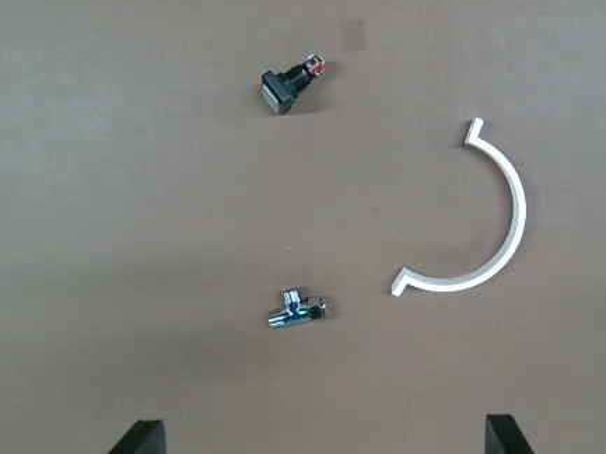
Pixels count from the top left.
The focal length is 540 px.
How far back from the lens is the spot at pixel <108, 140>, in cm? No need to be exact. 58 centimetres
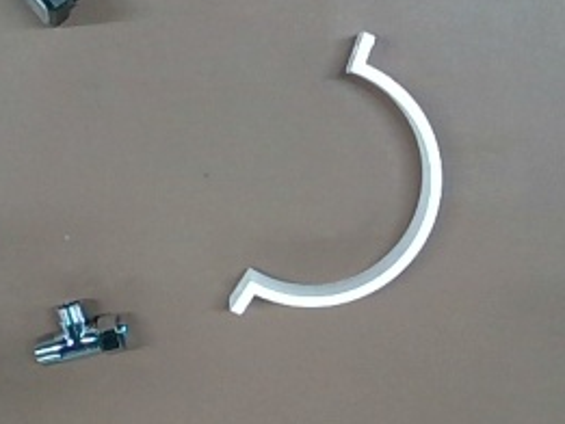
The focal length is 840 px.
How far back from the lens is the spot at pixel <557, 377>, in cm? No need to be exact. 58 centimetres
